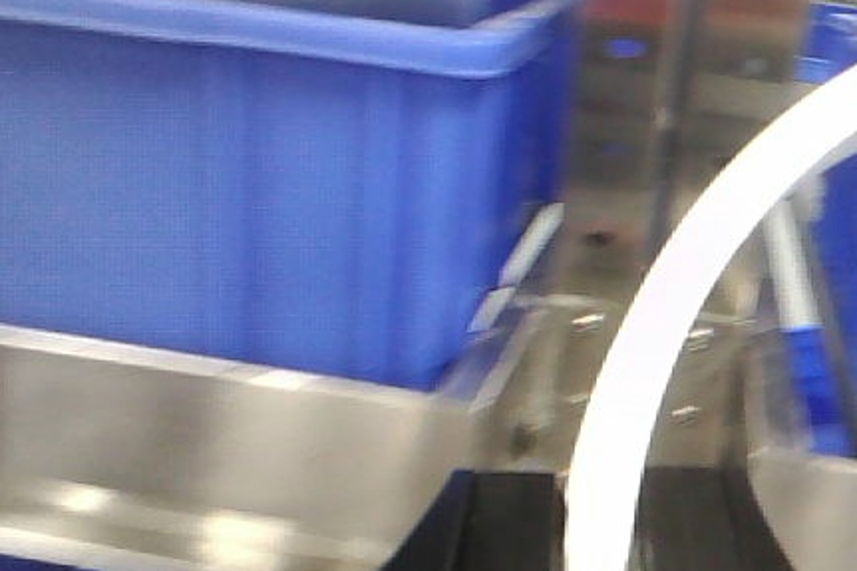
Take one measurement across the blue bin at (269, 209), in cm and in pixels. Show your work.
Actual size ≈ 15.6 cm
Endpoints: (269, 8), (269, 365)
Size in the image = 365 - 8 = 357 px
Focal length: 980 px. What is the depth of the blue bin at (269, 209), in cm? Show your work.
Distance from the camera = focal length * actual size / size in the image = 980 * 15.6 / 357 = 42.8 cm
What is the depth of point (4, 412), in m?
0.438
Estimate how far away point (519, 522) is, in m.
0.102
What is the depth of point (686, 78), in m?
0.472
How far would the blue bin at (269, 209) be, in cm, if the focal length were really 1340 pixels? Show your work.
Distance from the camera = focal length * actual size / size in the image = 1340 * 15.6 / 357 = 58.6 cm
